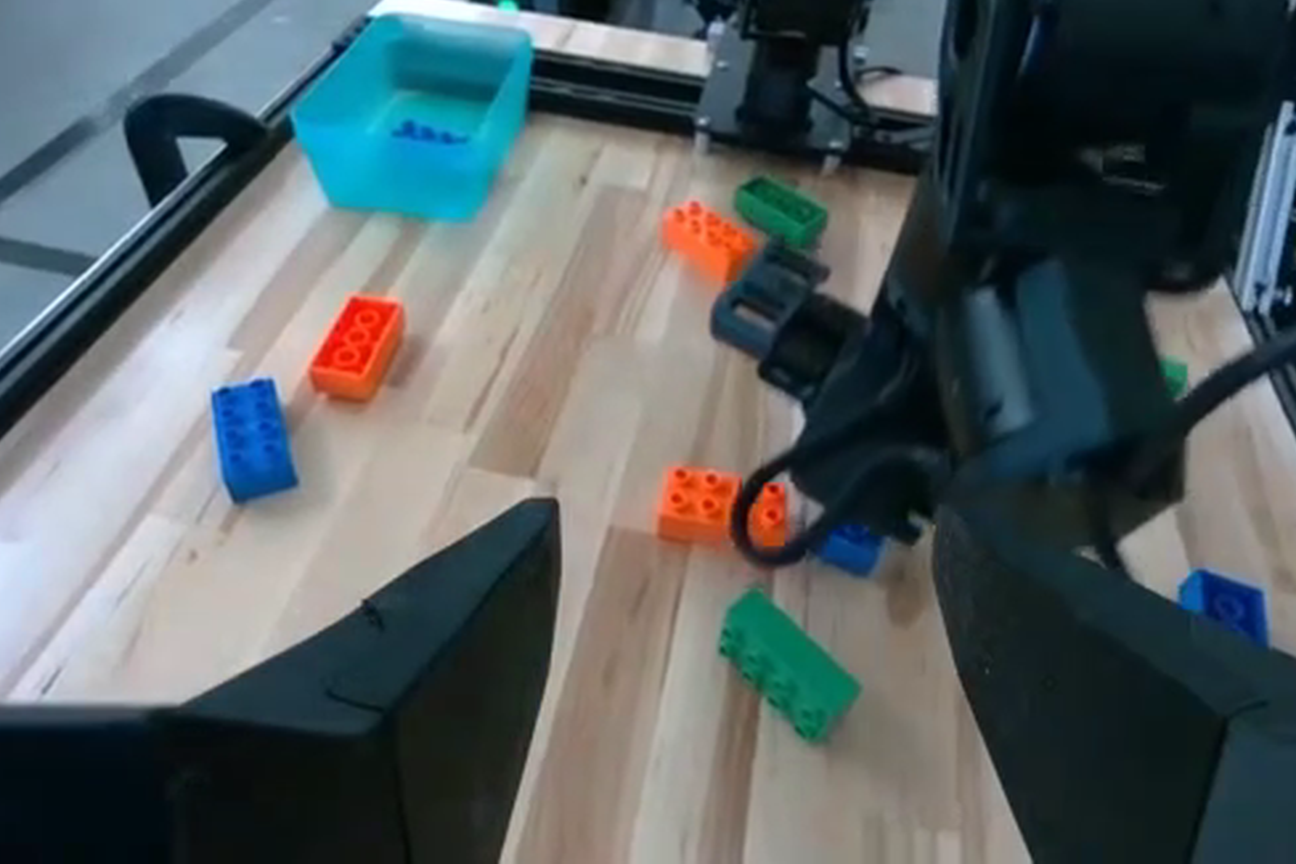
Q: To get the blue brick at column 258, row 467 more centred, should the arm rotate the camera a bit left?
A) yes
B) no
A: A
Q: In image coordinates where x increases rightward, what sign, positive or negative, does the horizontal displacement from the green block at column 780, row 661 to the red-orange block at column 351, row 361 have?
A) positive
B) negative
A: B
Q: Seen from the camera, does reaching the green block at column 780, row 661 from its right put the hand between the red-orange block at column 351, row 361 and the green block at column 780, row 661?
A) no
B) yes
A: A
